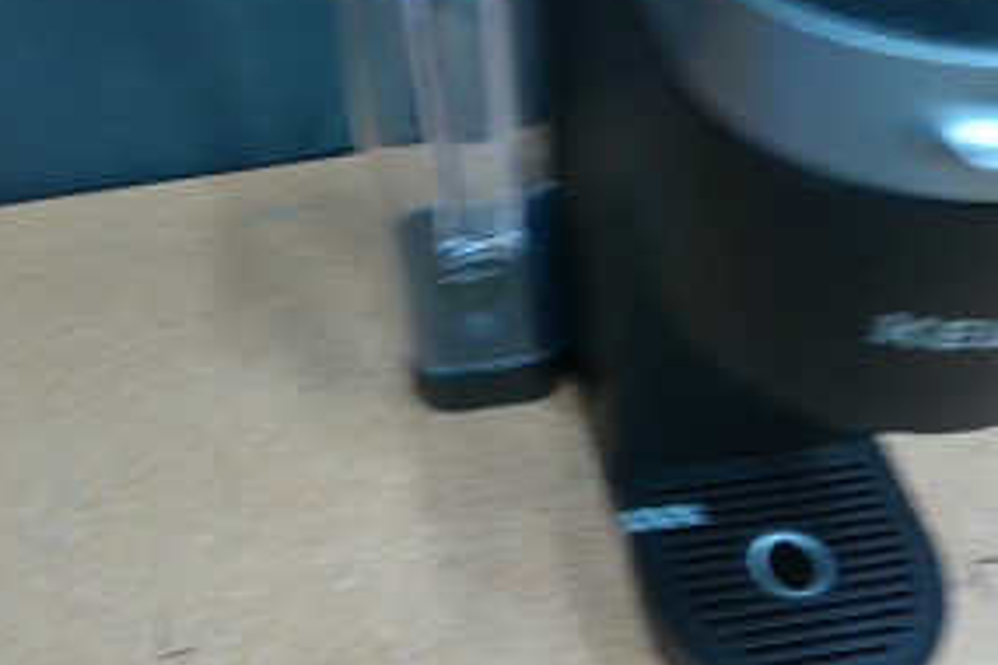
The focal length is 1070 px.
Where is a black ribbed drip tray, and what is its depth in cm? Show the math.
Position in the image: (786, 561)
Opposite edges: (644, 591), (928, 550)
Size in pixels = √((928 - 644)² + (591 - 550)²) = 287 px
Physical size ≈ 11.3 cm
Distance from the camera = focal length × physical size / size in pixels = 1070 × 11.3 / 287 = 42.1 cm
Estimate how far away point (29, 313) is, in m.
0.59
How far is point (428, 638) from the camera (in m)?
0.44
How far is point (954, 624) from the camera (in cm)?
43.3
